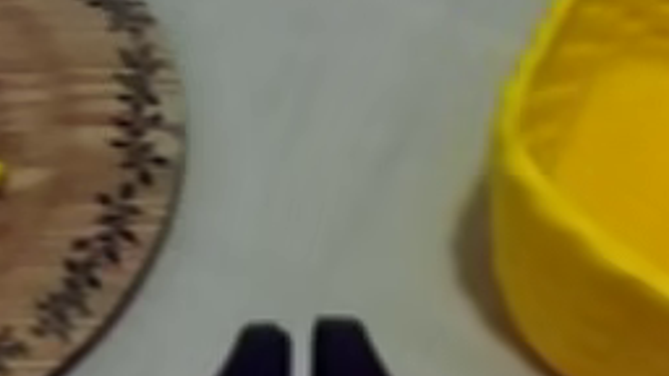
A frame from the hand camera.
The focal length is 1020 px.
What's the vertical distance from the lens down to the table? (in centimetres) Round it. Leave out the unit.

36

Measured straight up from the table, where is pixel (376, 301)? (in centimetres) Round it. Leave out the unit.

0

